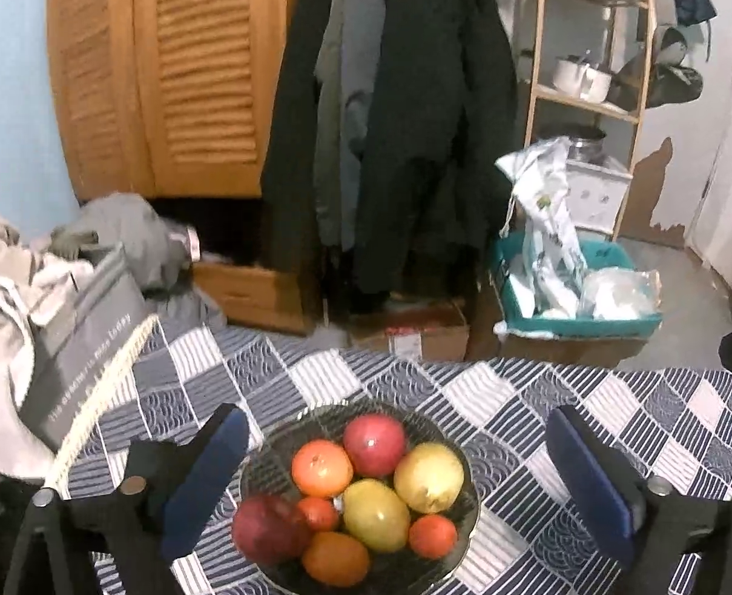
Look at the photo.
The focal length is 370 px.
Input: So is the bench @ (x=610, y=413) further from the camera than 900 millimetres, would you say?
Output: no
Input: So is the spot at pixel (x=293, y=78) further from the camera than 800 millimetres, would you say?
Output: no
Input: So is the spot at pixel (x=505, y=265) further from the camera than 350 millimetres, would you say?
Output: yes
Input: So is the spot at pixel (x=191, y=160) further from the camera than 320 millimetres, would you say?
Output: yes
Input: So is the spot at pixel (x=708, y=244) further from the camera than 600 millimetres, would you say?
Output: yes
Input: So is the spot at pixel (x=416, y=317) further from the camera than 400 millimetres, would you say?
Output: yes
